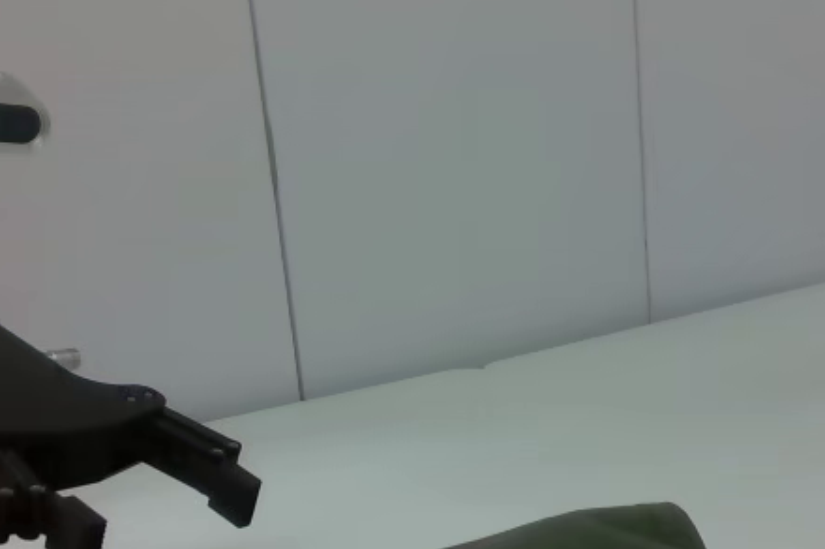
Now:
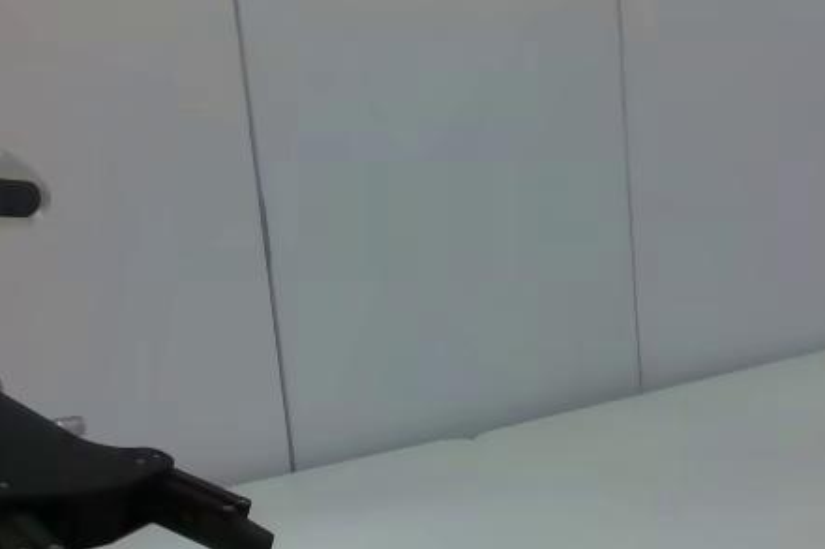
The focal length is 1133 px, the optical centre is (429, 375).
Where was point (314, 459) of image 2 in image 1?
[323, 388]
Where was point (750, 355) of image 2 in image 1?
[758, 285]
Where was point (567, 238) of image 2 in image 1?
[575, 167]
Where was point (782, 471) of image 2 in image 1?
[790, 397]
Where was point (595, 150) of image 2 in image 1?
[604, 77]
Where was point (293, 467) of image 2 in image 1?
[301, 395]
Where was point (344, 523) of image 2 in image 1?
[353, 450]
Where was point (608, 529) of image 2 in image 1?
[616, 454]
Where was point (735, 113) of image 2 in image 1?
[747, 38]
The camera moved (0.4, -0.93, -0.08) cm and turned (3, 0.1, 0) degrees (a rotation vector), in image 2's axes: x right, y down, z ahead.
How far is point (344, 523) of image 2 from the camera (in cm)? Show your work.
In image 1: (353, 450)
Lens distortion: small
With the camera's turn undone = (353, 450) rotated by (-3, -0.1, 0) degrees = (351, 510)
Parallax in y = 510 − 523 = -13 px
Pixels from centre = 510 − 375 = 135 px
Depth = (focal length × move down − pixels from centre × move ahead) / parallax = (1133 × (-0.93) − 135 × (-0.08)) / (-13) = (-1053.69 − (-10.8)) / (-13) = -1042.89 / (-13) = 80.2 cm
